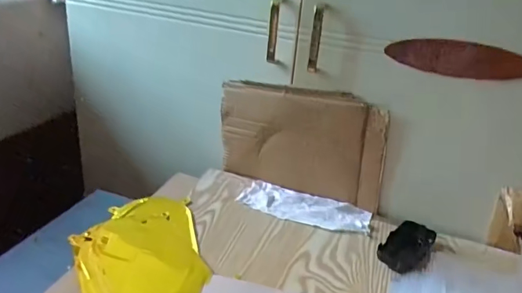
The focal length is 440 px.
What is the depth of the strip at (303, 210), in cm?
72.3
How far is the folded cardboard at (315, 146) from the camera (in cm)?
74.4
